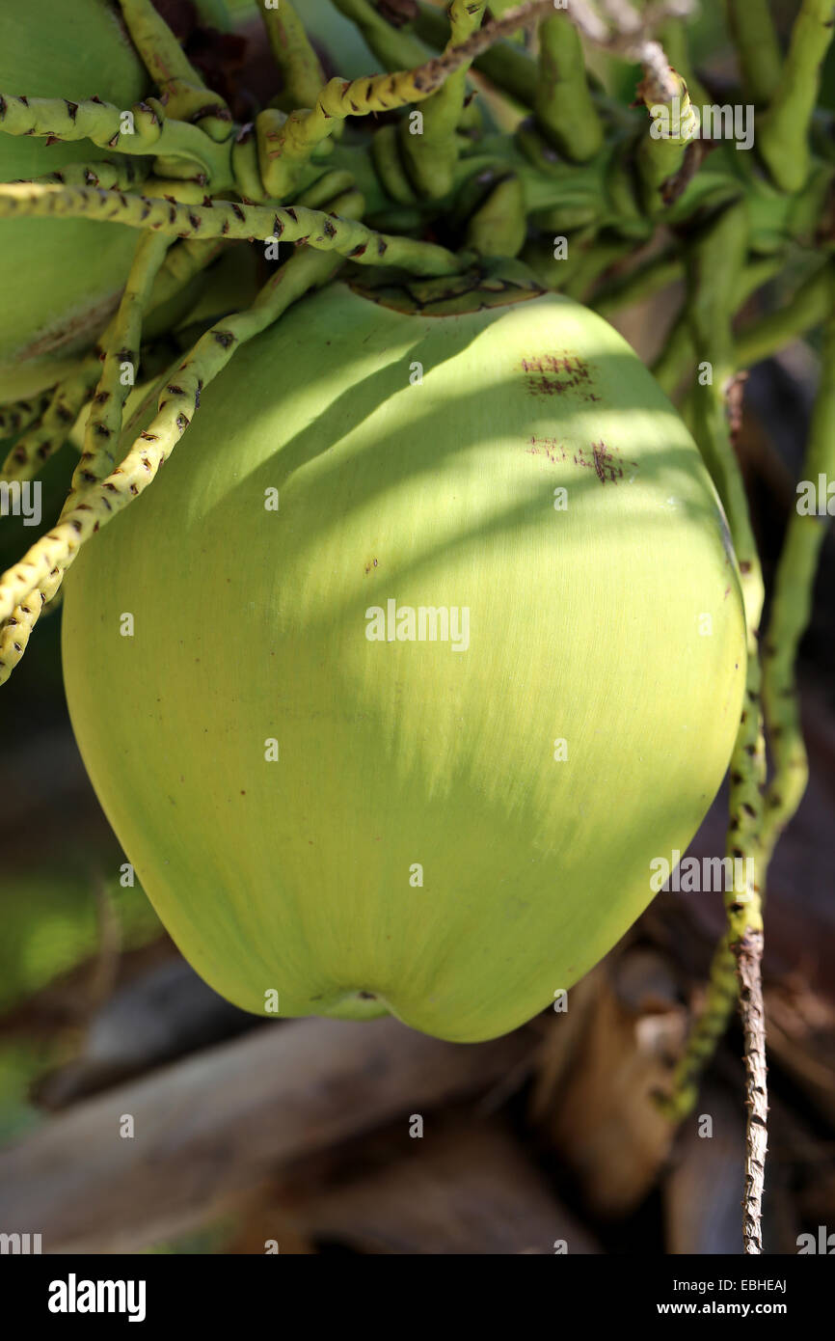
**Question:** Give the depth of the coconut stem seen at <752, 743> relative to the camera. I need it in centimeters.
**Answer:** 53.3 cm

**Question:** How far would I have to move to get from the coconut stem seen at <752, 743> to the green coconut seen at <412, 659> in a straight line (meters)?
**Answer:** 0.126 m

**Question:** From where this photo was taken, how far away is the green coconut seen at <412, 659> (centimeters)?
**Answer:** 46.8 cm

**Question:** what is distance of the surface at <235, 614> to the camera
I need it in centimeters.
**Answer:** 47.5 cm

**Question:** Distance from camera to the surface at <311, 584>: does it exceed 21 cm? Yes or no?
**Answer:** yes

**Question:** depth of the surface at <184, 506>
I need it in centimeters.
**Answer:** 48.8 cm

